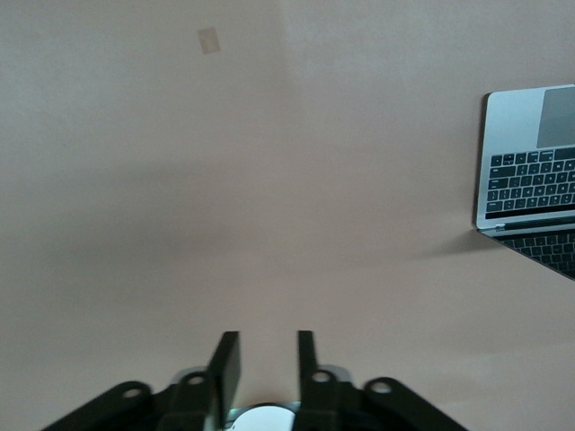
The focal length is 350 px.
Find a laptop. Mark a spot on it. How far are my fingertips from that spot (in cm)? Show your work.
Where the fingertips would meet: at (268, 350), depth ≈ 16.4 cm
Laptop: at (526, 184), depth ≈ 53.7 cm
Forward = object depth - fingertip depth = 53.7 - 16.4 = 37.3 cm
Right of the fingertips ≈ 37.7 cm
Down from the fingertips ≈ -11.6 cm
Total distance = sqrt(forward^2 + right^2 + down^2) = sqrt(37.3^2 + 37.7^2 + (-11.6)^2) = 54.3 cm
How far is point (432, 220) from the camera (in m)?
0.554
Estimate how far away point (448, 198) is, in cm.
54.4
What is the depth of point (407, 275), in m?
0.585
